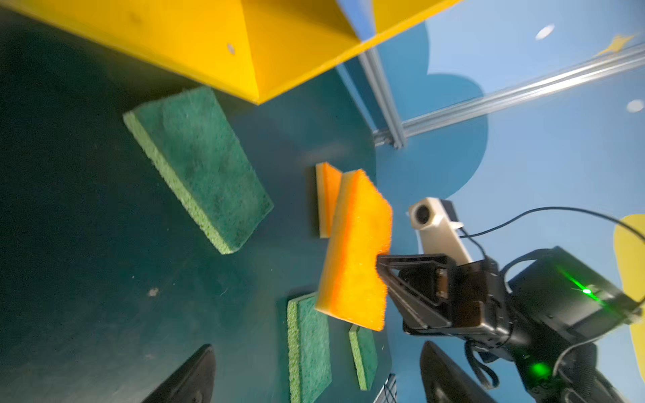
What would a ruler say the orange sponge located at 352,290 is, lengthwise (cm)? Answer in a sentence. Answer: A ruler laid along the orange sponge located at 352,290 would read about 11.0 centimeters.
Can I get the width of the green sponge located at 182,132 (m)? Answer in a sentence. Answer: The breadth of the green sponge located at 182,132 is about 0.069 meters.
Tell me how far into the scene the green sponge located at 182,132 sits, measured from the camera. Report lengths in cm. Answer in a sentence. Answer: The camera sees the green sponge located at 182,132 at a depth of 16.3 centimeters.
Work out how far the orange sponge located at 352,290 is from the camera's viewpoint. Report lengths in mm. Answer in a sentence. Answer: The orange sponge located at 352,290 appears at a camera distance of 173 millimeters.
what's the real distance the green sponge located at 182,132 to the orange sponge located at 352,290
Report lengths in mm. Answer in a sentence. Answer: The vector from the green sponge located at 182,132 to the orange sponge located at 352,290 has a length of 166 millimeters.
